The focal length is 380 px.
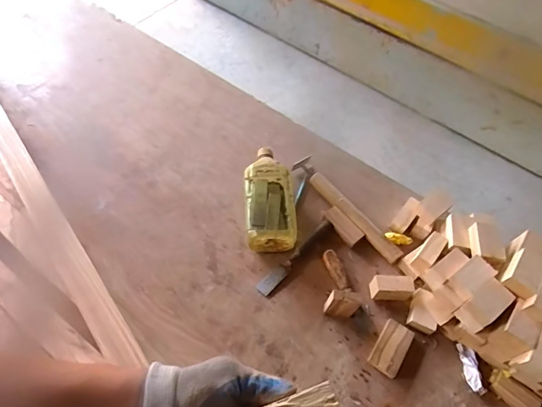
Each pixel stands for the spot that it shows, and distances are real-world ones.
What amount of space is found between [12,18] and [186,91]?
57.6cm

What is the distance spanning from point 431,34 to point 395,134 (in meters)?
0.447

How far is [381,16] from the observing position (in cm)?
169.4

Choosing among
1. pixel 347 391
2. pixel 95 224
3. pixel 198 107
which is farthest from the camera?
pixel 198 107

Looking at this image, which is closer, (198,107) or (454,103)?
(198,107)

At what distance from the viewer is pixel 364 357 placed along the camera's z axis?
0.616 m

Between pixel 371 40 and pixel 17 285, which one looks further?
pixel 371 40

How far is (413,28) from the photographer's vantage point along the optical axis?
1.690m

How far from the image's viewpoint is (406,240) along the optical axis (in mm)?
721

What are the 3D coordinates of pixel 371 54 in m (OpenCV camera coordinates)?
(0.485, -0.723, 1.859)

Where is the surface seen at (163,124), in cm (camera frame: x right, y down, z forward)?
(-23.6, -17.3, 84.7)

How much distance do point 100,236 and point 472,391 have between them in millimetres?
670

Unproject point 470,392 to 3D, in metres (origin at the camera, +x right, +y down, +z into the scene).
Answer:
(0.312, 0.296, 0.600)

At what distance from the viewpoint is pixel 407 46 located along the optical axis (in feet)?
5.763

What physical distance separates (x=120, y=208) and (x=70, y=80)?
1.308ft

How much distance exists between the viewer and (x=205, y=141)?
0.833 metres

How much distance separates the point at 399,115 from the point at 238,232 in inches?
56.40

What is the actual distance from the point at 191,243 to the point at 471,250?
1.589 ft

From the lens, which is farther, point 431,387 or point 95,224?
point 95,224

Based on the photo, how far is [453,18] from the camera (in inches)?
64.14

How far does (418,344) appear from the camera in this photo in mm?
634

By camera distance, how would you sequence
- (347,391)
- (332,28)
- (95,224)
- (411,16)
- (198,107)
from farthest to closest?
(332,28) → (411,16) → (198,107) → (95,224) → (347,391)

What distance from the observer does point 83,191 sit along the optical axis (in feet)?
2.445
